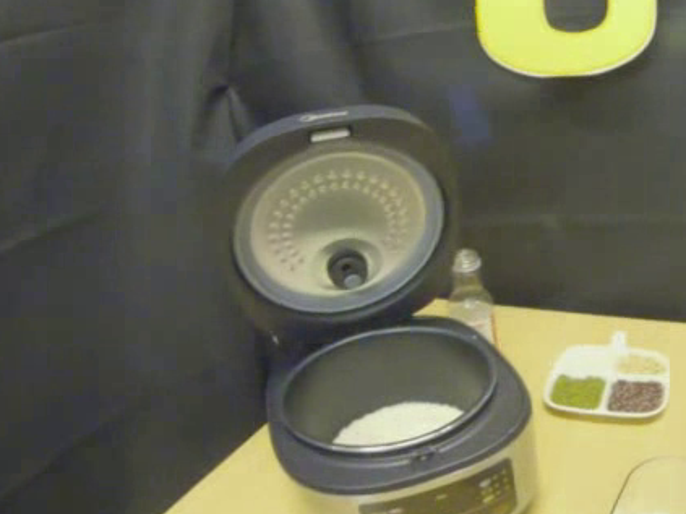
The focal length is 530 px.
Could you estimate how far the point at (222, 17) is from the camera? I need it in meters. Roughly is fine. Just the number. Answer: 1.06
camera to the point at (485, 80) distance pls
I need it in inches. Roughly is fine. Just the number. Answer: 33
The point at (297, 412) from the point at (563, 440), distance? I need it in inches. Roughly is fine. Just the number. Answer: 13
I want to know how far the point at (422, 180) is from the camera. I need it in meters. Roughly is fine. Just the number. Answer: 0.51
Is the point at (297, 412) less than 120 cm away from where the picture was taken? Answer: yes
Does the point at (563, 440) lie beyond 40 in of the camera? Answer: no
